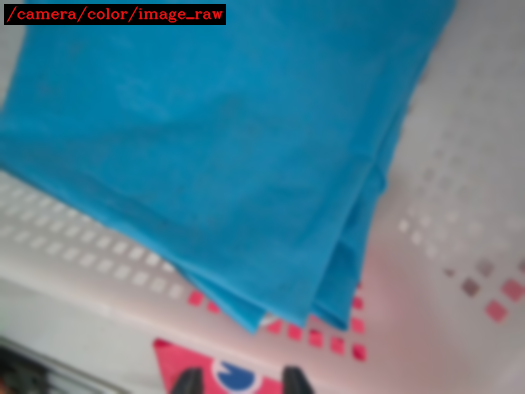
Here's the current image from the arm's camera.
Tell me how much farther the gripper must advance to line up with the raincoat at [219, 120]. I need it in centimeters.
9.0 cm.

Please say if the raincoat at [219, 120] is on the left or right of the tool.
Left.

